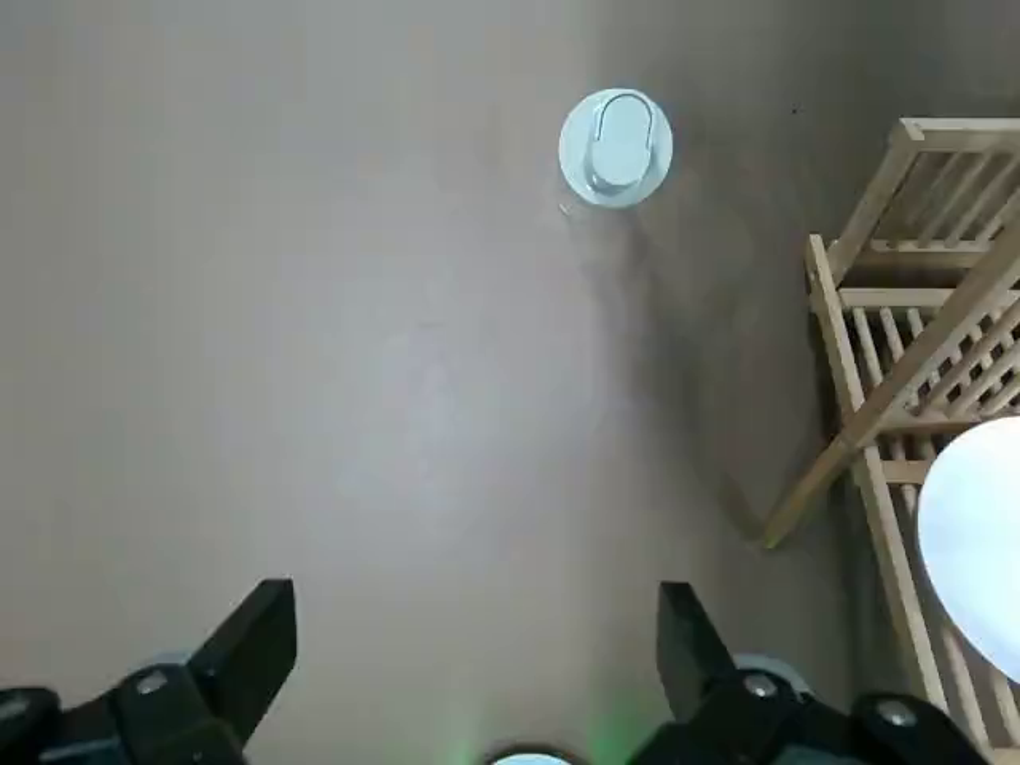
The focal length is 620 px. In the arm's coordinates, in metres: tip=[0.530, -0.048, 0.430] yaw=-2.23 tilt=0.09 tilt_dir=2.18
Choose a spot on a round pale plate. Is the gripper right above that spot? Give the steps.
Round pale plate: at (968, 517)
Spot straight below the gripper: (523, 348)
Gap right in the picture ~ 0.304 m
Gap up in the picture ~ -0.091 m
Picture right, in the arm's axes = (cos(yaw), sin(yaw)) = (cos(-2.23), sin(-2.23)) = (-0.612, -0.790)
Picture up, in the arm's axes = (-sin(yaw), cos(yaw)) = (0.790, -0.612)
Move = gap right * picture right + gap up * picture up = 0.304 * (-0.612, -0.790) + (-0.091) * (0.790, -0.612) = (-0.258, -0.184) m
New position = tip + move = (0.530, -0.048) + (-0.258, -0.184) = (0.272, -0.232) m
Length of the move = sqrt((-0.258)**2 + (-0.184)**2) = 0.317 m
Lined up (within 0.02 m)? 0.317 >= 0.02, so no
